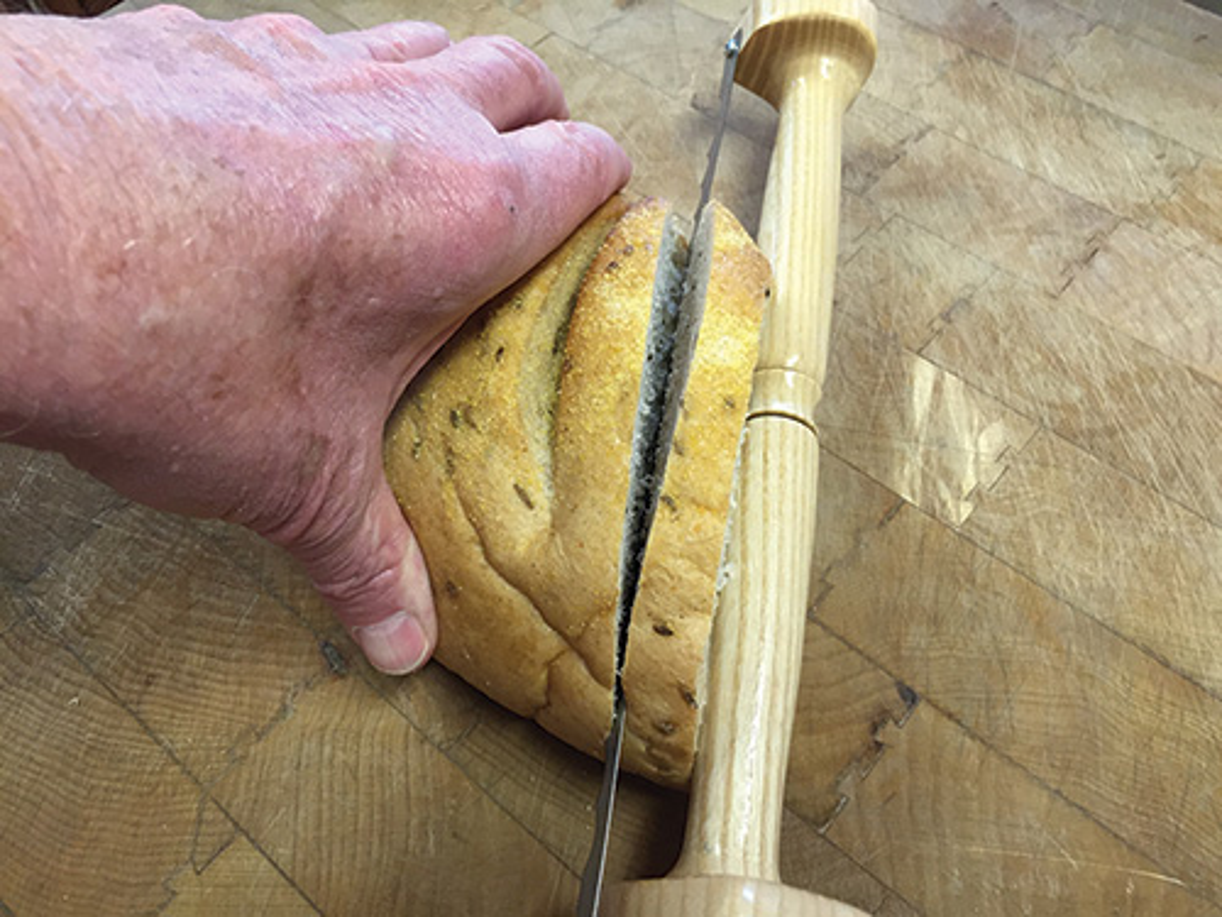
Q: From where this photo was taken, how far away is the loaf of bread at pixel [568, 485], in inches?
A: It's about 12.5 in away.
